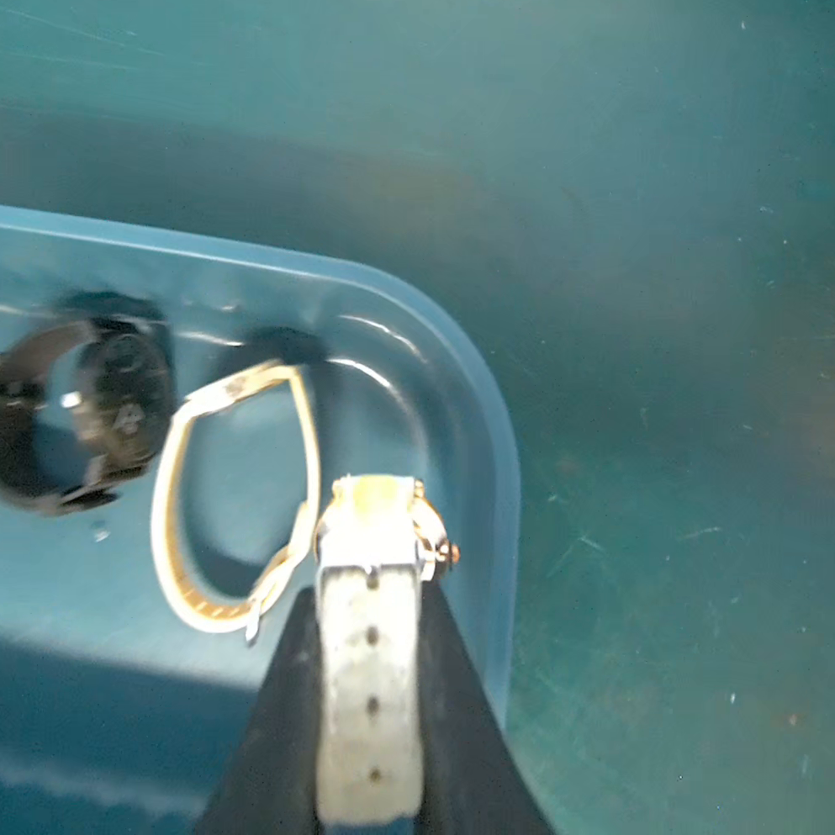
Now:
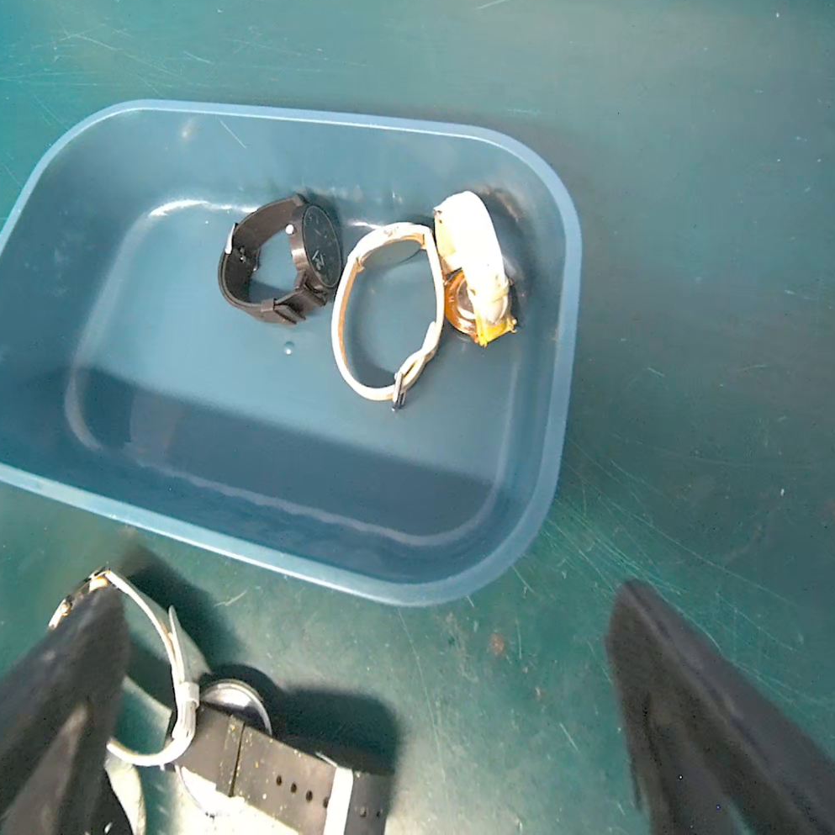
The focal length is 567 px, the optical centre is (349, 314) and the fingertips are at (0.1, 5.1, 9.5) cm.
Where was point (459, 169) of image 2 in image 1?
[336, 299]
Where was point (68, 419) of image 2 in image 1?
out of view
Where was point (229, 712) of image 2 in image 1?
out of view
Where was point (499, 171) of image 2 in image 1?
[393, 318]
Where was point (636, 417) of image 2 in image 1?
[567, 609]
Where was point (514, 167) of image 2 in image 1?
[412, 324]
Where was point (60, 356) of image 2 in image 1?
out of view
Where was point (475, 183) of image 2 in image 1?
[361, 317]
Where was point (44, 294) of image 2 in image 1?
out of view
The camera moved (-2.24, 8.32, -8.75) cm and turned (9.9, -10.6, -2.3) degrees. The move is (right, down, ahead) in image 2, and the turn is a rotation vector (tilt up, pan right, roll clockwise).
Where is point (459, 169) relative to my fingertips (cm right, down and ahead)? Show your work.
Same point in image 1: (336, 299)
Lens distortion: small
Without the rotation = (336, 299) rotated by (-9.9, 10.6, 2.3) degrees = (441, 400)
Parallax in y = 400 − 169 = 231 px
Pixels from centre = 400 − 314 = 86 px
Depth = (focal length × move down − pixels from centre × move ahead) / parallax = (567 × 8.32 − 86 × (-8.75)) / 231 = (4717.44 − (-752.5)) / 231 = 5469.94 / 231 = 23.7 cm
Right of the camera ≈ 4.6 cm
Down from the camera ≈ -5.6 cm
From the fingertips = (right, down, depth) − fingertips = (4.6, -5.6, 23.7) − (0.1, 5.1, 9.5) = (4.5, -10.7, 14.2) cm
If I closed now, would that point be between the fingertips? no
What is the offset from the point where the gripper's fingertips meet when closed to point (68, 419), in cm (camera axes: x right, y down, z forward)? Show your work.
Same point in image 1: out of view, so can't triangulate
Estimated depth ≈ 28.0 cm
Right of the camera ≈ -13.9 cm
Down from the camera ≈ 4.9 cm
From the fingertips = (right, down, depth) − fingertips = (-13.9, 4.9, 28.0) − (0.1, 5.1, 9.5) = (-14.0, -0.2, 18.5) cm
If I closed now, would that point be between the fingertips? no
